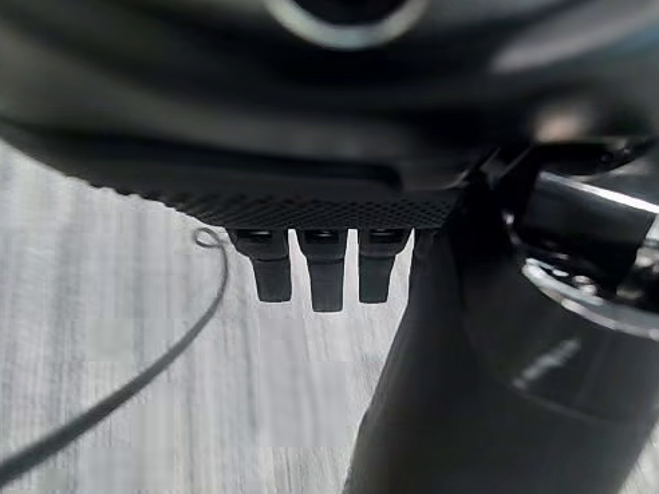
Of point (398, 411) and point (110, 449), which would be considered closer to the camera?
point (398, 411)

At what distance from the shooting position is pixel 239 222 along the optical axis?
0.087 meters

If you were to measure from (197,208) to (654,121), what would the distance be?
7.7cm

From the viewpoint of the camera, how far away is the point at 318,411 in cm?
58.5

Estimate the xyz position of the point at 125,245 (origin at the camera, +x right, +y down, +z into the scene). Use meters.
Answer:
(-0.308, 0.000, 0.648)

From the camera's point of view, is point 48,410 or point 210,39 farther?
point 48,410

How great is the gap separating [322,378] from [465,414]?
56.0cm

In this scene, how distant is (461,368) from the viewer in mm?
72

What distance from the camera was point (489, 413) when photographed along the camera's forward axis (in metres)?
0.068

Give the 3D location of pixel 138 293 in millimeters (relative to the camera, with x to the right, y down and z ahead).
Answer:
(-279, 70, 623)

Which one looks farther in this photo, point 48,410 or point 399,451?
point 48,410

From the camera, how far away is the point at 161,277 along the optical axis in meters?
0.635

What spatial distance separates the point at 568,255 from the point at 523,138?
0.020m

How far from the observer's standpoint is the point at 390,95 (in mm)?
54

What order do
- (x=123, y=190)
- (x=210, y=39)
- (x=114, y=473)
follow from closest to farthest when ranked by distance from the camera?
(x=210, y=39) → (x=123, y=190) → (x=114, y=473)

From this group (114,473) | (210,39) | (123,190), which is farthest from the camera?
(114,473)

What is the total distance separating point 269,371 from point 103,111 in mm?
581

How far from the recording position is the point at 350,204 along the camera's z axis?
7.5 centimetres

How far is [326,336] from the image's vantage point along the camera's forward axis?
63.0 centimetres

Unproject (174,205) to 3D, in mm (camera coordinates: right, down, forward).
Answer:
(-29, -8, 79)

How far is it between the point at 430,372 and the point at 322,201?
0.132 feet

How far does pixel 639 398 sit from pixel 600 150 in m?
0.038

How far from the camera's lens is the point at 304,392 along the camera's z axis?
1.951 feet
